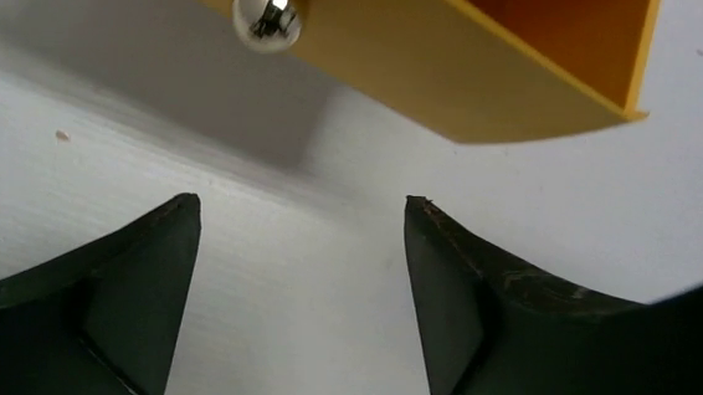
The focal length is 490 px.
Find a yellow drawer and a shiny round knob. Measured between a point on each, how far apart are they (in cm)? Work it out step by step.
Yellow drawer: pixel (545, 6), depth: about 19.7 cm
Shiny round knob: pixel (267, 4), depth: about 13.5 cm
Offset in the image plane: about 10.8 cm
Depth offset = 19.7 - 13.5 = 6.2 cm
Straight-line distance = sqrt(offset in the image plane^2 + depth offset^2) = sqrt(10.8^2 + 6.2^2) = 12.5 cm
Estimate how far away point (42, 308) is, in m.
0.07
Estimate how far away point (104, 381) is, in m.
0.09
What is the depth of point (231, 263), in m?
0.27
